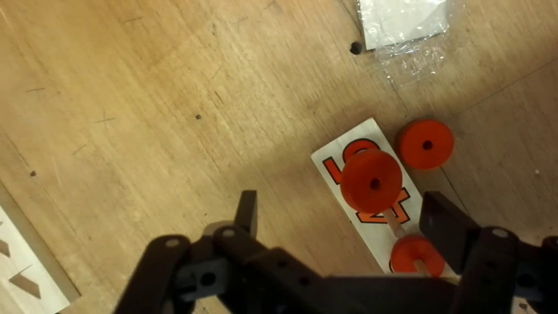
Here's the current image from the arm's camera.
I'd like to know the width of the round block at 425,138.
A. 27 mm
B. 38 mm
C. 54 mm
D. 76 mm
B
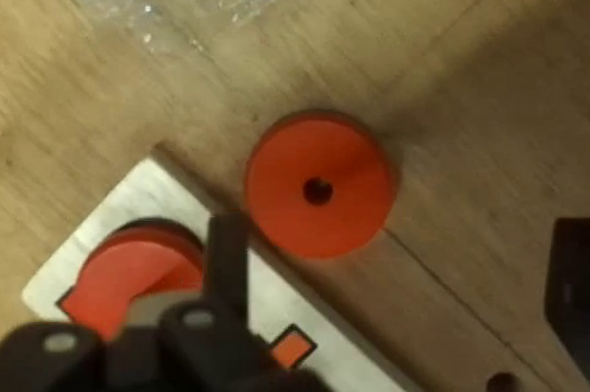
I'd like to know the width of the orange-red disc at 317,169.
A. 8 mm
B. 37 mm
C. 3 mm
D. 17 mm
B
